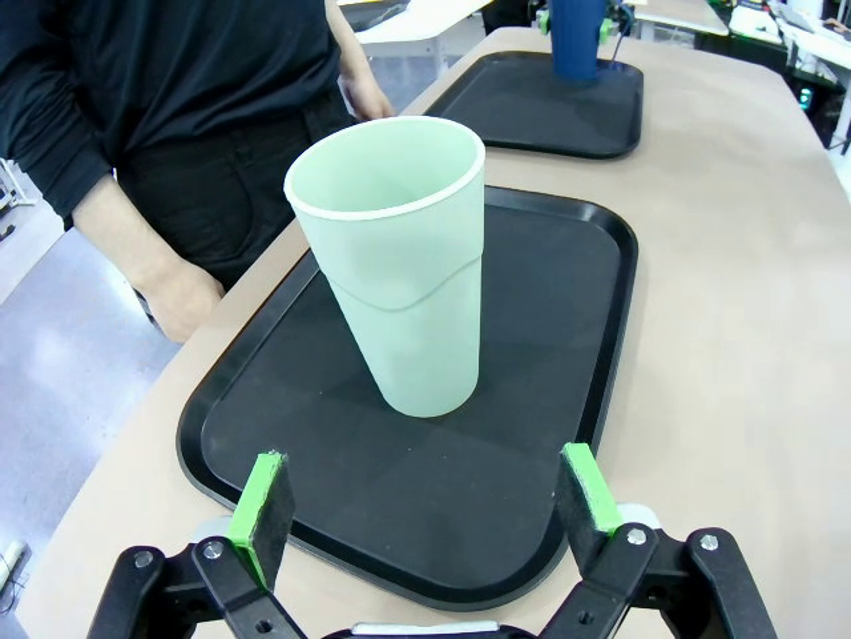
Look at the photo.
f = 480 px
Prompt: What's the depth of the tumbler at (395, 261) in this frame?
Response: about 18.8 cm

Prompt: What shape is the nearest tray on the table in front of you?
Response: Rectangular with rounded corners

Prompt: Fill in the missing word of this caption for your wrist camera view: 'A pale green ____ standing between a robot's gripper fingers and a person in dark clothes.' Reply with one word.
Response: Cup

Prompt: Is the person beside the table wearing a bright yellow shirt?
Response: No, the person's shirt is dark, close to black.

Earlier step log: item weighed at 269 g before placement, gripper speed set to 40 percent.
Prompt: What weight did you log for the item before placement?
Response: 269 g

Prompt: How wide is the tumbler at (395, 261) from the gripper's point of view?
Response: about 7.4 cm

